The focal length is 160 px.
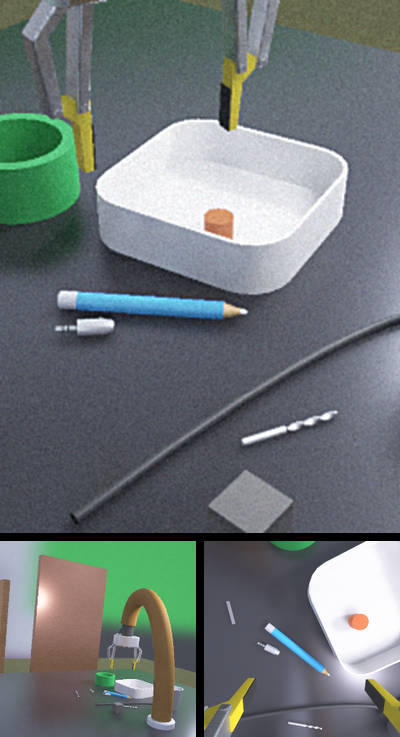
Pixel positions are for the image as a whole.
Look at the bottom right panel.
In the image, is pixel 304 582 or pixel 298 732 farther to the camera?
pixel 298 732

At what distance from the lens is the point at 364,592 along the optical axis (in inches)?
9.04

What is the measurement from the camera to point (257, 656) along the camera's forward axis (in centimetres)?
24.9

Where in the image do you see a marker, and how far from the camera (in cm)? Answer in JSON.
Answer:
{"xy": [296, 648], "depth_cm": 23.6}

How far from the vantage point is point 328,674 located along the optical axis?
24.9 cm

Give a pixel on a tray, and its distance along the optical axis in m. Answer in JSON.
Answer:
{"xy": [379, 595], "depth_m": 0.231}

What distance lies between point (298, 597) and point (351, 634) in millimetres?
99

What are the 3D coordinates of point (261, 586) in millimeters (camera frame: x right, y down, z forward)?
(-60, -78, 229)

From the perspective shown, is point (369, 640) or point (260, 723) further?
point (260, 723)

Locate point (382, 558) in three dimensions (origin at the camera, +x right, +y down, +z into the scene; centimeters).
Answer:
(11.4, -11.3, 22.1)

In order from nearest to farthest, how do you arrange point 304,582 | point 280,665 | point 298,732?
point 304,582
point 280,665
point 298,732

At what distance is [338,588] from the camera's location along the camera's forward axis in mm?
228

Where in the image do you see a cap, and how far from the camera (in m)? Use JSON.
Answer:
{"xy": [358, 621], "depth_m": 0.218}

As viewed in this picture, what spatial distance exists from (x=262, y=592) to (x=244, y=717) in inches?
8.17

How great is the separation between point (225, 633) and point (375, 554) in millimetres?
250

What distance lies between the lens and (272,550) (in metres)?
0.221

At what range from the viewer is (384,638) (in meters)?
0.243

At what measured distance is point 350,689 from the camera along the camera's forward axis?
0.262 metres

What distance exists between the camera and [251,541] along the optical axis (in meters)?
0.218

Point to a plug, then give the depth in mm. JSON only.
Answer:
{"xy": [270, 648], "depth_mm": 237}

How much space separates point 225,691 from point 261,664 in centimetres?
7.9
